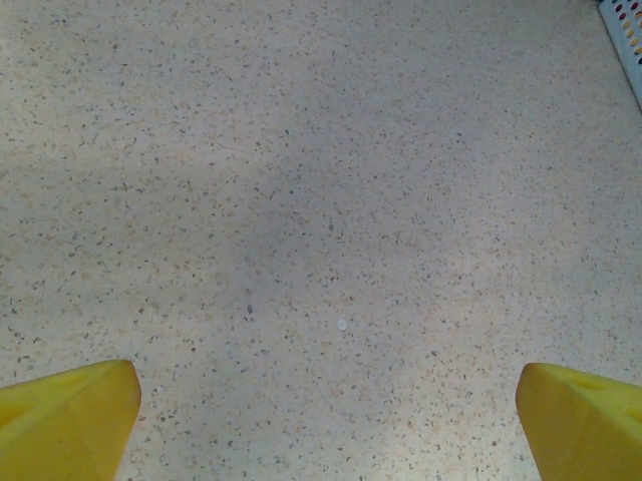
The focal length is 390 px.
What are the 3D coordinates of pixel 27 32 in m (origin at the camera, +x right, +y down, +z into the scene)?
(-0.200, -0.142, 0.264)

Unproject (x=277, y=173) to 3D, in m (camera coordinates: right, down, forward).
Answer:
(-0.032, -0.049, 0.289)

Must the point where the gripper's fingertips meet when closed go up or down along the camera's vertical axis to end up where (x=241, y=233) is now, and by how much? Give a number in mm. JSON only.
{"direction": "up", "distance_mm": 38}

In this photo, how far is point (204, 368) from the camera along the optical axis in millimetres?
229

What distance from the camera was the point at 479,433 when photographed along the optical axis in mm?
270

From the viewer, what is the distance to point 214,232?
25.9 cm

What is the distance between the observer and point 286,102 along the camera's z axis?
31.4 cm

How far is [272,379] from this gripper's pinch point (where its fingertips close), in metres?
0.16

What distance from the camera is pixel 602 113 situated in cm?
45.6

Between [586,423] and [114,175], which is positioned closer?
[586,423]

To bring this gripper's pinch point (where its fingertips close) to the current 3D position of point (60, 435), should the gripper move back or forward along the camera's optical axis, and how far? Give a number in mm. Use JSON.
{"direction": "back", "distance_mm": 25}

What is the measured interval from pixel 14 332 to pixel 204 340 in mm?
98

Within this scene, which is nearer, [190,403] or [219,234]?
[190,403]

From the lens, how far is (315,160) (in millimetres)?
304

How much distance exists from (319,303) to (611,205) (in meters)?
0.34

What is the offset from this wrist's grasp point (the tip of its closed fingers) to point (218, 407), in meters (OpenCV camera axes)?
(-0.061, 0.062, 0.131)

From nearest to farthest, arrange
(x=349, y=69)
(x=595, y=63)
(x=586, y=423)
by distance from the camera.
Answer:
1. (x=586, y=423)
2. (x=349, y=69)
3. (x=595, y=63)

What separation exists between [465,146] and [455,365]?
0.652ft

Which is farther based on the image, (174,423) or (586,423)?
(174,423)

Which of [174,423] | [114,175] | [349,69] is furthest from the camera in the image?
[349,69]

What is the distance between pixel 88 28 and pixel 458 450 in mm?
395

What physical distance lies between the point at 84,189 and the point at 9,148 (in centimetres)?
4.9

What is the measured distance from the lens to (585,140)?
1.401 ft

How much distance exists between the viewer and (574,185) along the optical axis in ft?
1.29

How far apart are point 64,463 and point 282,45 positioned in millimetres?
335

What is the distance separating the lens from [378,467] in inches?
9.47

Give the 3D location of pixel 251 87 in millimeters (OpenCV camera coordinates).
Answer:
(-55, -121, 308)
